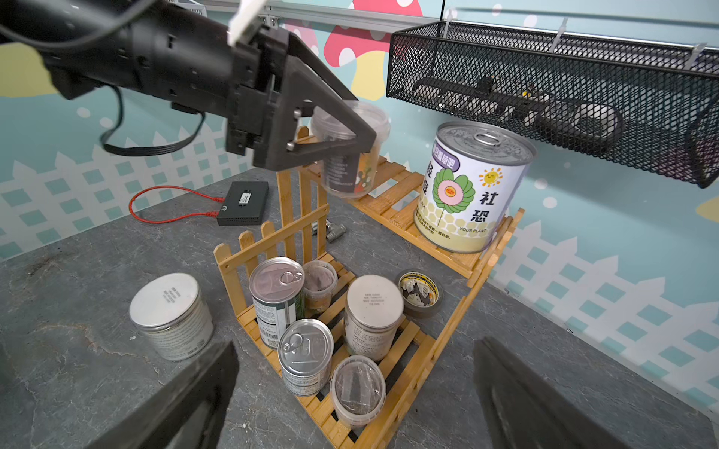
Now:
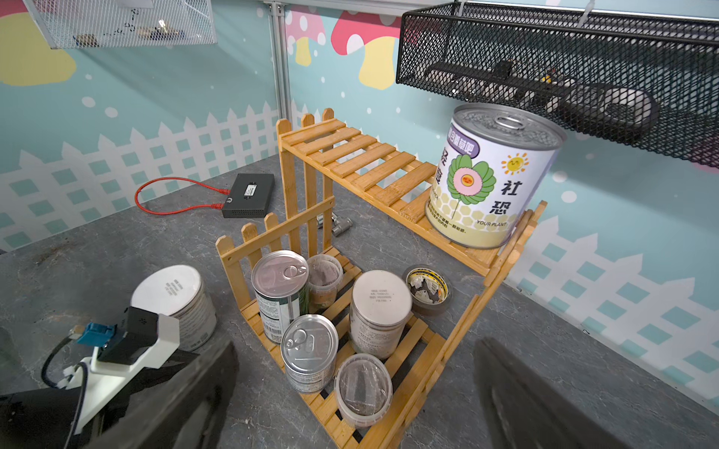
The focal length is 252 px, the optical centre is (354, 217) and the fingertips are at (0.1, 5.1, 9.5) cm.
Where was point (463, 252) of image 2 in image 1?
[449, 256]
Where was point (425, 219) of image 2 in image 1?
[413, 226]
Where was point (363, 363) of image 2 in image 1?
[358, 365]
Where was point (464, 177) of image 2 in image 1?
[447, 188]
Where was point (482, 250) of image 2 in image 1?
[465, 254]
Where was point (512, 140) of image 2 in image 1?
[488, 156]
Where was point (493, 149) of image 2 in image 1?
[471, 164]
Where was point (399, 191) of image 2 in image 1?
[390, 200]
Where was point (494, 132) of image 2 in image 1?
[473, 148]
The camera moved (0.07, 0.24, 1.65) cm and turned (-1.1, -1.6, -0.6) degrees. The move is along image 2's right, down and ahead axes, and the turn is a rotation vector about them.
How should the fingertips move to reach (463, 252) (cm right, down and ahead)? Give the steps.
Same point in image 1: (449, 256)
Lens distortion: small
Without the rotation = (449, 256) rotated by (1.1, 1.6, 0.6) degrees = (456, 252)
Parallax in x = 456 - 463 = -7 px, too small to triangulate
Depth by eye ≈ 20.6 cm
Right of the camera ≈ 9.0 cm
Down from the camera ≈ 2.7 cm
From the fingertips = (right, down, depth) - fingertips = (9.0, 2.7, 20.6) - (0.1, 5.1, 9.5) = (8.9, -2.4, 11.1) cm
Would closing now pinch that exact spot? no
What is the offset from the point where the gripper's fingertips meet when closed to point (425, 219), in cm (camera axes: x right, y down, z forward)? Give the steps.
Same point in image 1: (413, 226)
Lens distortion: small
Without the rotation = (413, 226) rotated by (1.1, 1.6, 0.6) degrees = (420, 222)
Parallax in x = 420 - 425 = -5 px, too small to triangulate
Depth by eye ≈ 23.3 cm
Right of the camera = (x - centre x) · depth / focal length = (425 - 354) · 23.3 / 252 = 6.6 cm
Down from the camera = (y - centre y) · depth / focal length = (219 - 217) · 23.3 / 252 = 0.2 cm
From the fingertips = (right, down, depth) - fingertips = (6.6, 0.2, 23.3) - (0.1, 5.1, 9.5) = (6.5, -4.9, 13.8) cm
Would closing now pinch that exact spot? no
